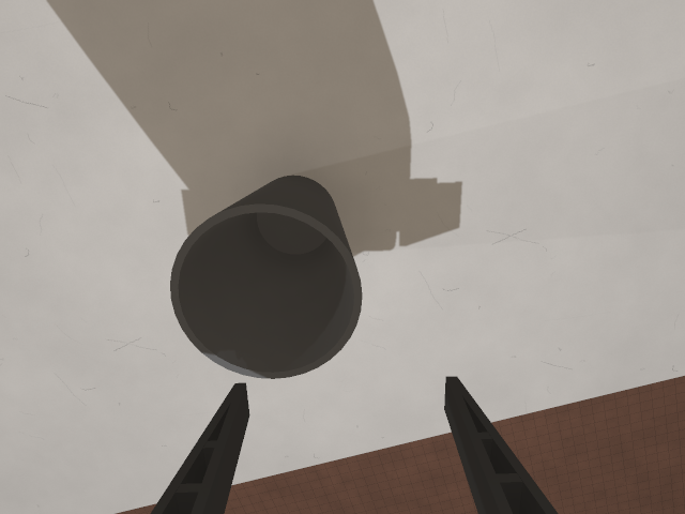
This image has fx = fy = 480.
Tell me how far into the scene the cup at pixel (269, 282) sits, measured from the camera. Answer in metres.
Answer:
I'd estimate 0.248 metres.
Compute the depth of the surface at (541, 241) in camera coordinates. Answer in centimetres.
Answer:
I'd say 28.4 centimetres.
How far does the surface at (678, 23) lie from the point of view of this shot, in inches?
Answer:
Approximately 9.6 inches.
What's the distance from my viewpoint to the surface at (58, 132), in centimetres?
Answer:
Its depth is about 26.3 centimetres.
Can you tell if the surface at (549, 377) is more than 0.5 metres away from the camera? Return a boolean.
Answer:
false
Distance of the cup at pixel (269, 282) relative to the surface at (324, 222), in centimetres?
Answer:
It comes to 8.7 centimetres.
